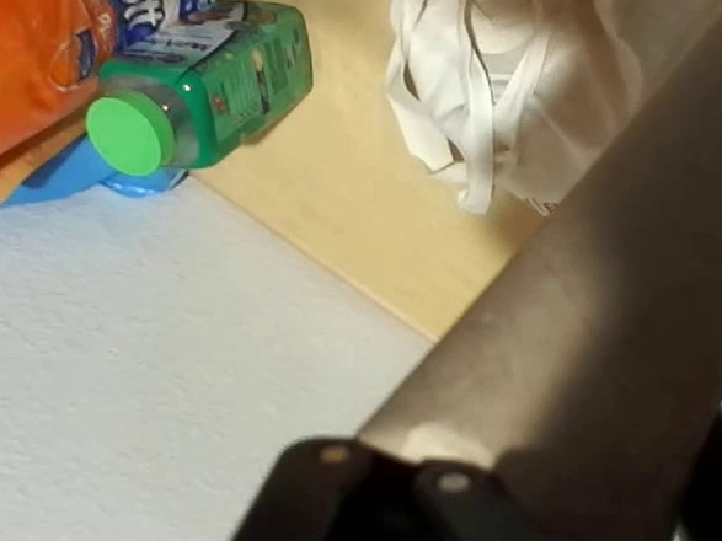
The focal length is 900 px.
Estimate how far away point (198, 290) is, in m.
0.83
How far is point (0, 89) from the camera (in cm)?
56.5
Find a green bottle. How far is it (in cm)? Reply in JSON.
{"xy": [207, 82], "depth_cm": 63.5}
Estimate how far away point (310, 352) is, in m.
0.85
